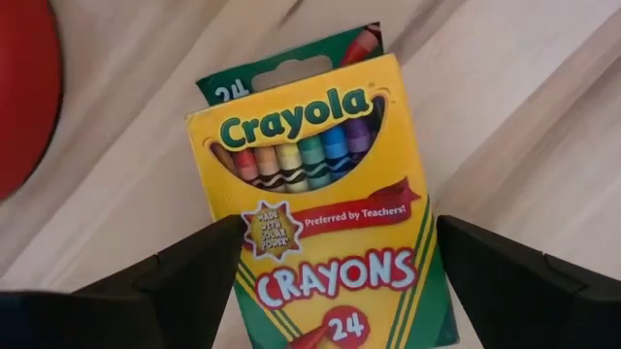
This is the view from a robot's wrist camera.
From the jaws, how far left or right is the crayon box at [307, 156] in centimetres?
=> left 1.2 cm
On the wrist camera, does the arm need to shift up or down to be pointed dead at the crayon box at [307, 156]?
=> up
